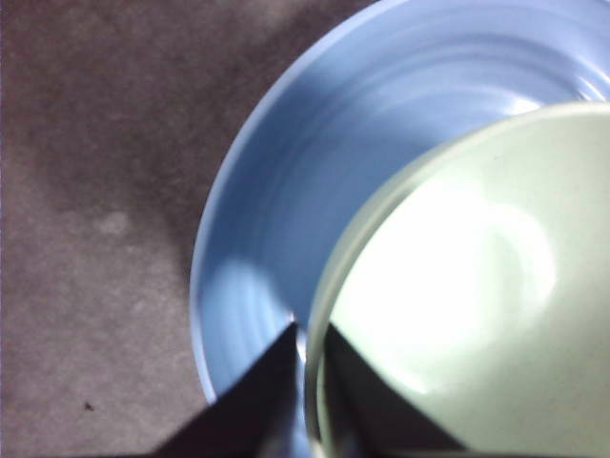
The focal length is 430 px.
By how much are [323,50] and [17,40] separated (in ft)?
0.302

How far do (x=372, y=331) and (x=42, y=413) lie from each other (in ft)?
0.404

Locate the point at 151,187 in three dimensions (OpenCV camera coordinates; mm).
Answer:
(-54, -14, 146)

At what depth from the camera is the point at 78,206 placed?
14.3 centimetres

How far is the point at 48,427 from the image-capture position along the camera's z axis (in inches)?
6.23

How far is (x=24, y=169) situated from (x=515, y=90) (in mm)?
167

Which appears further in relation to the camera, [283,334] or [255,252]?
[255,252]

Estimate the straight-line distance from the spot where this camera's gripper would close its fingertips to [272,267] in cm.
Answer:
3.5

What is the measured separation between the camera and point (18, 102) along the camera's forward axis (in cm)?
13.3

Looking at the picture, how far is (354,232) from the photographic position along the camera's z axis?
0.107 metres

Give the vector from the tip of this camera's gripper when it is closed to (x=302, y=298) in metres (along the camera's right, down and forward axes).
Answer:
(-0.004, -0.005, 0.035)

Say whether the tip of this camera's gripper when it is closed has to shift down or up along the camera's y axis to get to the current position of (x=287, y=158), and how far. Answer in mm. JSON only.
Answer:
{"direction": "up", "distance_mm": 53}

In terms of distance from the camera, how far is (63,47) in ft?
0.434

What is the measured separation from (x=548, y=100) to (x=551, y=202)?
3.8 centimetres

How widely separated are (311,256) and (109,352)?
8.0 cm

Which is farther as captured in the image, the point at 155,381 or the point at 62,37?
the point at 155,381

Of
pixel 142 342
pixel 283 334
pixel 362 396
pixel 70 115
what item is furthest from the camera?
pixel 142 342

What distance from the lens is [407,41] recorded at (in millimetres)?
138

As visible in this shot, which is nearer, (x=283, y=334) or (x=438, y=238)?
(x=283, y=334)

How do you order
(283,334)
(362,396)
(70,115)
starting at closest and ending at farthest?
(362,396) < (283,334) < (70,115)

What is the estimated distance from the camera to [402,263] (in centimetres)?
16.3

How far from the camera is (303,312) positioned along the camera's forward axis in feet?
0.525

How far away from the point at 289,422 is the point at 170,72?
11.0 centimetres

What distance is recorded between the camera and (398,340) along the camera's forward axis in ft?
0.549

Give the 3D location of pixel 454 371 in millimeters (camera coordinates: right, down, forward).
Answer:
(57, 57, 173)

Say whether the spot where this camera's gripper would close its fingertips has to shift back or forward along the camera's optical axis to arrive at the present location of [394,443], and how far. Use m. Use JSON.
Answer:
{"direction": "back", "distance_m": 0.055}

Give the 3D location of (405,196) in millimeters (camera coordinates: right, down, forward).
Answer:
(22, -8, 101)
